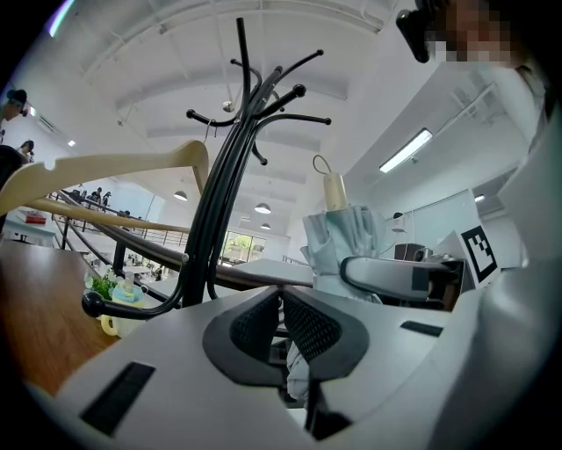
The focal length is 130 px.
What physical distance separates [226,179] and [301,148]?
331.0 cm

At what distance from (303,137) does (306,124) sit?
0.348m

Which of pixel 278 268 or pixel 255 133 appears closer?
pixel 255 133

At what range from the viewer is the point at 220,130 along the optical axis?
261.7cm

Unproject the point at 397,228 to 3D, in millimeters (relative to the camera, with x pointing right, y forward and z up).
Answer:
(657, 596, -35)

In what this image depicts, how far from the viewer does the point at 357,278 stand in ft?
0.306

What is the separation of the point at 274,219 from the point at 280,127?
3530 millimetres

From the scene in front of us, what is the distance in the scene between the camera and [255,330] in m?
0.072

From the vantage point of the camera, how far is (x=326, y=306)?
70 mm

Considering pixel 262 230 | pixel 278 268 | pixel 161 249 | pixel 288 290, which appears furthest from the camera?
pixel 262 230

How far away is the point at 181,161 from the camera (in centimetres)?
16.2

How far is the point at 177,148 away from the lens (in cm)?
14.9

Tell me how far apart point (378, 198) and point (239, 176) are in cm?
358.4

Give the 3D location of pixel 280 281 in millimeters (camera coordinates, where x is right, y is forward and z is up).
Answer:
(5, 529, -248)

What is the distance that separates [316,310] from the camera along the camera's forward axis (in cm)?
6.8

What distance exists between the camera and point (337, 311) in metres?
0.063

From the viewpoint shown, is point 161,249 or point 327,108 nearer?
point 161,249
